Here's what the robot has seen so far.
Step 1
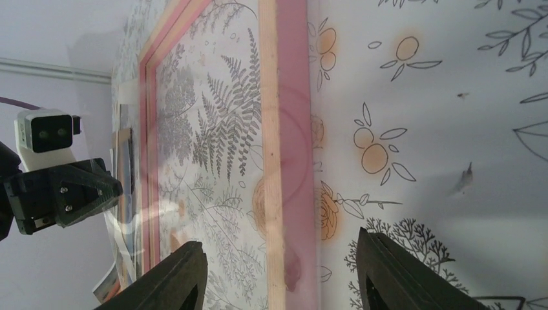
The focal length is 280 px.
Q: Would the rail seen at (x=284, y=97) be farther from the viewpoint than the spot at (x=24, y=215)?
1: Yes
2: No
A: 2
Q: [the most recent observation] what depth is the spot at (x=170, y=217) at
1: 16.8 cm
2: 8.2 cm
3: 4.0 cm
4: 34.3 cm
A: 4
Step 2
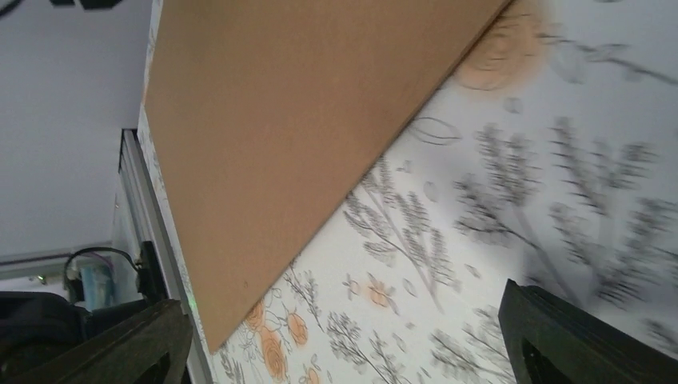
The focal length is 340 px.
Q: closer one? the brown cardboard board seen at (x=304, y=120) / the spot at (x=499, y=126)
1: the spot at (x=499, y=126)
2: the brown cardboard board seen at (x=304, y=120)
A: 1
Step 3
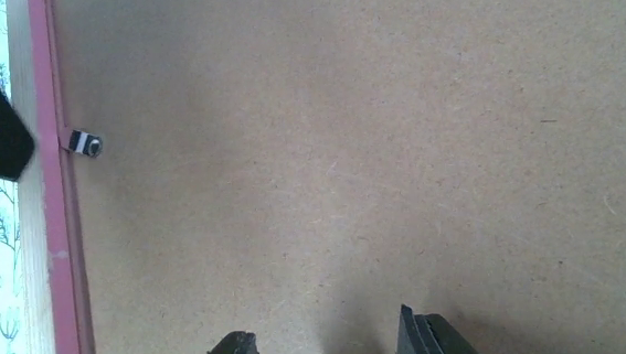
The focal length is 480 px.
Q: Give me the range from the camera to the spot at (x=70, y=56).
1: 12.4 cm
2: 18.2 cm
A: 2
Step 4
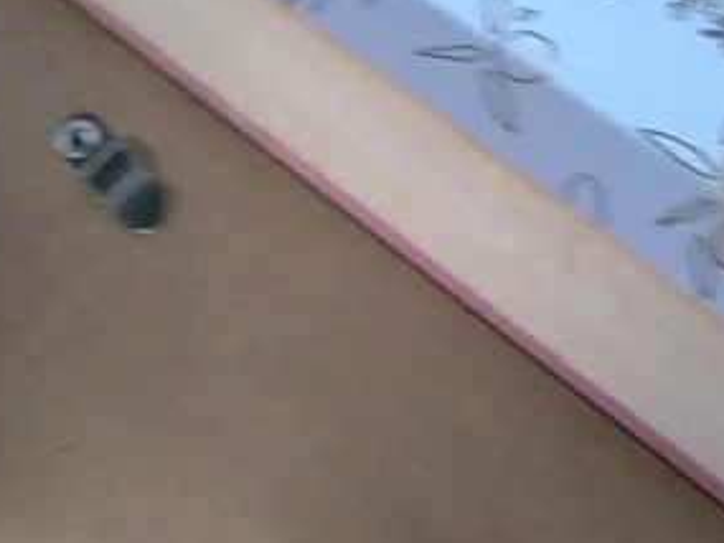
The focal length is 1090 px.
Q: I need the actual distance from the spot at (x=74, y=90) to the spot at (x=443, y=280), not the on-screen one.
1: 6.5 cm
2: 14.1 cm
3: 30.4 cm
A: 1
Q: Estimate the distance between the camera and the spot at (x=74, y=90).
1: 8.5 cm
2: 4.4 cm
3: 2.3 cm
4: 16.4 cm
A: 4
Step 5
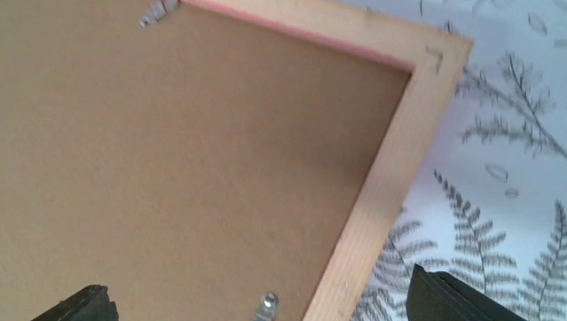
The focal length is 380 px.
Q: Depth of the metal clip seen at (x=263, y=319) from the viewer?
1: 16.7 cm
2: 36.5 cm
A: 1
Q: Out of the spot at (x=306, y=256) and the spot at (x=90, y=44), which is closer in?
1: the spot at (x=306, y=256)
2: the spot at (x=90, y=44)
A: 1
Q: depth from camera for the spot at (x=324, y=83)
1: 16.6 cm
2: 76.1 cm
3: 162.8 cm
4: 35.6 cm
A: 1
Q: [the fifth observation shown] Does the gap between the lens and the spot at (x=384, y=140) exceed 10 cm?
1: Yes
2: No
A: 1
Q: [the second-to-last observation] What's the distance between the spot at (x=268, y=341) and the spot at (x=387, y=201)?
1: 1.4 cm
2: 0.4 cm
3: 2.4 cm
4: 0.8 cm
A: 3
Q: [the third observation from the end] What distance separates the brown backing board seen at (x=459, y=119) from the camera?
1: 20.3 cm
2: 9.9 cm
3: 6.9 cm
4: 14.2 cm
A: 2
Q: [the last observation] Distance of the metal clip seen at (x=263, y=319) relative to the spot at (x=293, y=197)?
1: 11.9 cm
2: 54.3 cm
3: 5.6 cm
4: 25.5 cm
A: 3
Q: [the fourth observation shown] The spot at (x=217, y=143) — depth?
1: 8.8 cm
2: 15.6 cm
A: 2
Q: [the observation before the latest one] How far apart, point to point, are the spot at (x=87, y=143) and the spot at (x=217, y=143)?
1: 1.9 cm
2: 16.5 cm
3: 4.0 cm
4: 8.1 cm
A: 1
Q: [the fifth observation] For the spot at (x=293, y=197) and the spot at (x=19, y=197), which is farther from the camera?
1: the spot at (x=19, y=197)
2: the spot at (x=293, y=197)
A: 1
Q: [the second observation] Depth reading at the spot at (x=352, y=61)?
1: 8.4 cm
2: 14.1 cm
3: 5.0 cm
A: 2
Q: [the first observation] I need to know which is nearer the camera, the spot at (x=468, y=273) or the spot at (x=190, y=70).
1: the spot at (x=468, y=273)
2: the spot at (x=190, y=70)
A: 1
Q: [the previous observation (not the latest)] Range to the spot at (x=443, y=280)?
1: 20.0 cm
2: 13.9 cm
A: 2
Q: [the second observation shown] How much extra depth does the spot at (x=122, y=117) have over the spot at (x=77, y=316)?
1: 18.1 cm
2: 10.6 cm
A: 1
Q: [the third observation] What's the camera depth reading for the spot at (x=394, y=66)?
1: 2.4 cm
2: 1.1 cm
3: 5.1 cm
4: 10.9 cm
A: 4
